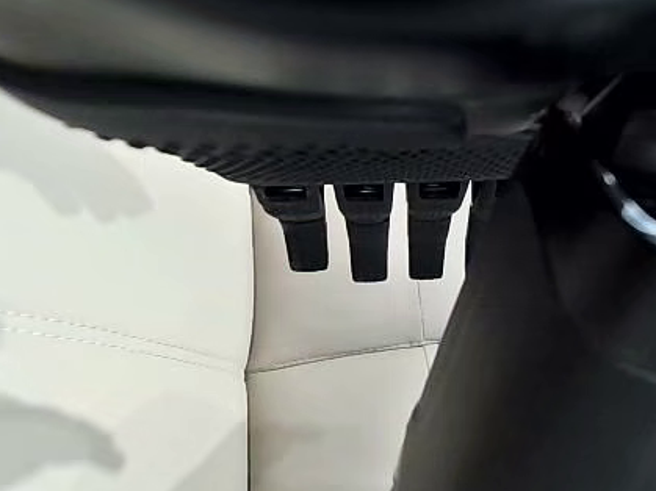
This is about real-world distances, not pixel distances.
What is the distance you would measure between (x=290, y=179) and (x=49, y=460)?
0.24 metres

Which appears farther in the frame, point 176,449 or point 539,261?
point 176,449

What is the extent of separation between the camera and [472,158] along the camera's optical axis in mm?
79

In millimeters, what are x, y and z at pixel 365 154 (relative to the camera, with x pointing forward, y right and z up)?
(78, 6, 15)

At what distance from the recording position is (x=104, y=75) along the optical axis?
60mm

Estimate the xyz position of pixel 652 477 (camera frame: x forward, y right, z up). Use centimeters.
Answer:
(5.5, 4.1, -2.9)

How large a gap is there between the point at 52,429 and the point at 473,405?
26.3 centimetres

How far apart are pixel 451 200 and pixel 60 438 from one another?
0.25 m

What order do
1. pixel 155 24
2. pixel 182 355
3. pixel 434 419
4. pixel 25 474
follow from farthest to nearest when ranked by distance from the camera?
pixel 182 355
pixel 25 474
pixel 434 419
pixel 155 24

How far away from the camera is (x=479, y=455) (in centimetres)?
7.0

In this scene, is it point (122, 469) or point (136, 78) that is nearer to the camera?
point (136, 78)

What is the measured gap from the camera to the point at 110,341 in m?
0.31

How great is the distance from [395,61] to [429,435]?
0.06 m

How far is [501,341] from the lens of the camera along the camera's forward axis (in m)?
0.06

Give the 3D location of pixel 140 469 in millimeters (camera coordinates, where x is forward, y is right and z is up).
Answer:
(309, -108, -132)

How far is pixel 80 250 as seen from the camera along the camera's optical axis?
0.30 metres

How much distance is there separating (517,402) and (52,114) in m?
0.07

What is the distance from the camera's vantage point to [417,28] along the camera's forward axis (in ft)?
0.16

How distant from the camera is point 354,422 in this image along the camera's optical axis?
0.39 metres

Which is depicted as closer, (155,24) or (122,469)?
(155,24)

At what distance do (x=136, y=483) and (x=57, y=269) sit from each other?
13.2 cm

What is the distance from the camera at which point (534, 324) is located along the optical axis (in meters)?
0.06

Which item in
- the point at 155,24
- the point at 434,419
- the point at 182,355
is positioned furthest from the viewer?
the point at 182,355
